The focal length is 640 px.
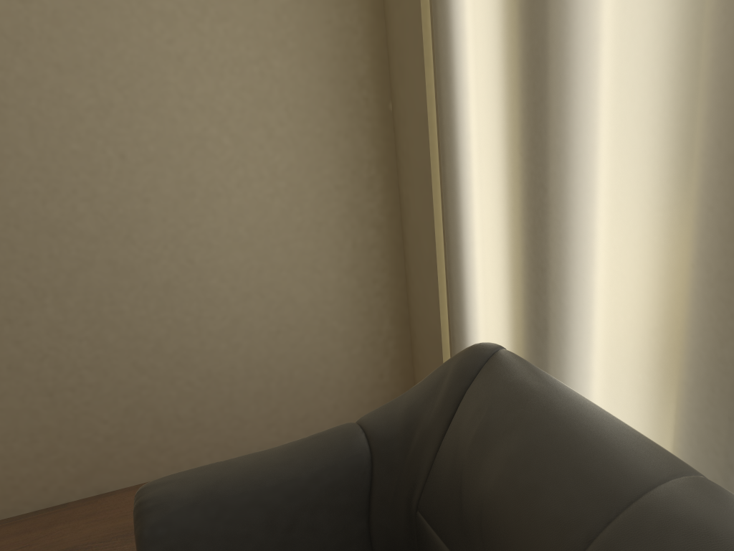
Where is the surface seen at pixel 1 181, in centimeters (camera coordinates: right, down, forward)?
(-120, -31, 208)

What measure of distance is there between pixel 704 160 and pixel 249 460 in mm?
1140

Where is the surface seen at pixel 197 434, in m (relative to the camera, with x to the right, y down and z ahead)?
(-0.68, 0.64, 2.54)

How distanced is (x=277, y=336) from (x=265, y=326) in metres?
0.07

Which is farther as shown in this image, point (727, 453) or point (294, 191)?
point (294, 191)

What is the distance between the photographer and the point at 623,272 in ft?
4.09

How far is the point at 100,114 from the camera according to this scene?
2111 millimetres

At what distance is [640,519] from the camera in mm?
859

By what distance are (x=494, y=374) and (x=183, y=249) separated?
54.9 inches

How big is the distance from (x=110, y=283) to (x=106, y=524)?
88 cm

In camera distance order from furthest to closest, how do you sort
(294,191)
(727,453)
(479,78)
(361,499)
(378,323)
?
(378,323) > (294,191) > (479,78) > (361,499) > (727,453)

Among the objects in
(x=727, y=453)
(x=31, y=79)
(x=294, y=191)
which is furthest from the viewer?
(x=294, y=191)

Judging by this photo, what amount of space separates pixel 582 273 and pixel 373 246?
1.24m

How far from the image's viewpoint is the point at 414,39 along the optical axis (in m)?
2.07

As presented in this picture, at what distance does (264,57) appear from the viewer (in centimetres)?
221

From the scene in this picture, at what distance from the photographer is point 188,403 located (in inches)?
98.3

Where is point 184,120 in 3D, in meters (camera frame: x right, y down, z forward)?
(-0.63, -0.53, 2.19)

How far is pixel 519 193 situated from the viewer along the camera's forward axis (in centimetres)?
158

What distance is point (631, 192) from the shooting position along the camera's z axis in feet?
3.88

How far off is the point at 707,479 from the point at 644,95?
2.09 feet

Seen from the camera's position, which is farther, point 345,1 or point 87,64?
point 345,1

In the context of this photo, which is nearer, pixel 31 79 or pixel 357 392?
pixel 31 79

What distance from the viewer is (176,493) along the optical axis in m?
1.41
